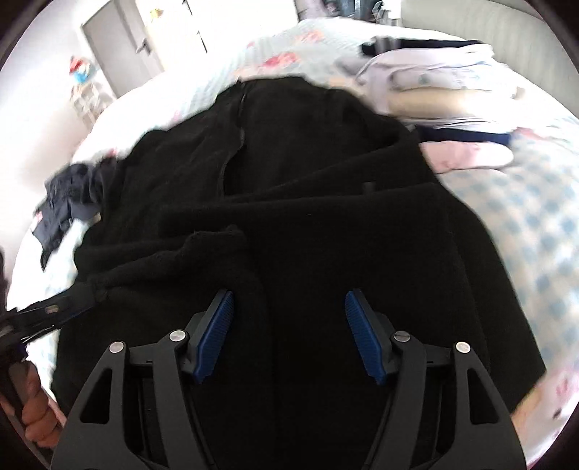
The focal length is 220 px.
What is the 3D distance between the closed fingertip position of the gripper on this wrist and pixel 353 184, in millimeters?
83

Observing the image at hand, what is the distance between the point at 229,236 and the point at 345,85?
1.234ft

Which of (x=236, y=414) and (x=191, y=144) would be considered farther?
(x=191, y=144)

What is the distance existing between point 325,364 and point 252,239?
0.080 meters

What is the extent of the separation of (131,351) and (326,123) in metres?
0.243

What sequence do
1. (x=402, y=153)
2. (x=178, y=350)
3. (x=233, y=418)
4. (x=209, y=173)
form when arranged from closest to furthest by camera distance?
(x=178, y=350), (x=233, y=418), (x=402, y=153), (x=209, y=173)

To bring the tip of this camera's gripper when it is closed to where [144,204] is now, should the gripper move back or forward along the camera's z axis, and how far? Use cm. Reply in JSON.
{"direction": "forward", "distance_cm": 8.2}

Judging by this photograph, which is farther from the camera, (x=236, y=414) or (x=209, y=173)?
(x=209, y=173)

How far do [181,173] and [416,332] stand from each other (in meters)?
0.253

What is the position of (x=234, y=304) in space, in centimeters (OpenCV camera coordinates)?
(-2.8, 3.4, 11.0)

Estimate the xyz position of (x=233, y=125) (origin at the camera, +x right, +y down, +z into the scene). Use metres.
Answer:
(-0.069, -0.144, 0.249)

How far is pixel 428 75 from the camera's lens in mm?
160

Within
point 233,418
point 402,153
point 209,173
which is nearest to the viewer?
point 233,418

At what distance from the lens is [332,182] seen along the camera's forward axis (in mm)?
138

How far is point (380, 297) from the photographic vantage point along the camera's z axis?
107 mm

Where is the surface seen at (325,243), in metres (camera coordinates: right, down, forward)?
(0.020, 0.002, 0.118)

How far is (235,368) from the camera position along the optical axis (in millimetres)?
100

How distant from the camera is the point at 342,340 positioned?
0.103 m

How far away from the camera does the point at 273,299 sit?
0.117 m

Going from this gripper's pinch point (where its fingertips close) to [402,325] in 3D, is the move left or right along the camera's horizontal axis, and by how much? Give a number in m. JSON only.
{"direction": "right", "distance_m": 0.059}

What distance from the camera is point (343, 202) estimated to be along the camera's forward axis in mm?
117

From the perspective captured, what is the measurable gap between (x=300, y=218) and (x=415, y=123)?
193 millimetres

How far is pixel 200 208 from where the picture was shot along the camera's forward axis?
13.6 cm

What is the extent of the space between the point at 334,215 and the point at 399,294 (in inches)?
2.17

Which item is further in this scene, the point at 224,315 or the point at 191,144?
the point at 191,144

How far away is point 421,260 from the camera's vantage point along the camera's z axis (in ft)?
0.345

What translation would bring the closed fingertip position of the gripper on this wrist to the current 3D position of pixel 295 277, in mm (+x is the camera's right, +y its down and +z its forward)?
(3, -17, -11)
